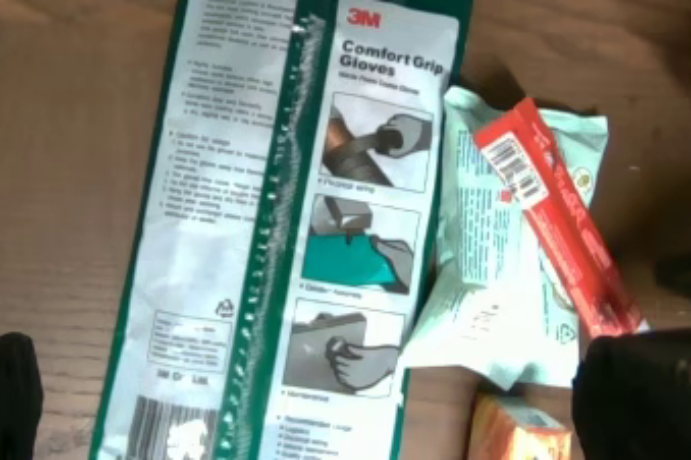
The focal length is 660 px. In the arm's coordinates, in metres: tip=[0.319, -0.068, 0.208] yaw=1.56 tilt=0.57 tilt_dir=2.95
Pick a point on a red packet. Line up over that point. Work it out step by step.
Red packet: pixel (516, 145)
Spot straight below the gripper: (248, 261)
Gap right in the image ~ 0.111 m
Gap up in the image ~ 0.051 m
Image right, in the arm's axes = (cos(yaw), sin(yaw)) = (cos(1.56), sin(1.56)) = (0.011, 1.000)
Image up, in the arm's axes = (-sin(yaw), cos(yaw)) = (-1.000, 0.011)
Move = gap right * image right + gap up * image up = 0.111 * (0.011, 1.000) + 0.051 * (-1.000, 0.011) = (-0.050, 0.112) m
New position = tip + move = (0.319, -0.068) + (-0.050, 0.112) = (0.269, 0.044) m
Distance to move = sqrt((-0.050)**2 + 0.112**2) = 0.123 m
Lined up to begin with (within 0.02 m)? 0.123 >= 0.02, so no
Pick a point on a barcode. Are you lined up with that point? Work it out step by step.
Barcode: pixel (172, 430)
Spot straight below the gripper: (248, 261)
Gap right in the image ~ -0.031 m
Gap up in the image ~ -0.071 m
Image right, in the arm's axes = (cos(yaw), sin(yaw)) = (cos(1.56), sin(1.56)) = (0.011, 1.000)
Image up, in the arm's axes = (-sin(yaw), cos(yaw)) = (-1.000, 0.011)
Move = gap right * image right + gap up * image up = -0.031 * (0.011, 1.000) + (-0.071) * (-1.000, 0.011) = (0.071, -0.032) m
New position = tip + move = (0.319, -0.068) + (0.071, -0.032) = (0.390, -0.100) m
Distance to move = sqrt(0.071**2 + (-0.032)**2) = 0.078 m
Lined up (within 0.02 m)? 0.078 >= 0.02, so no
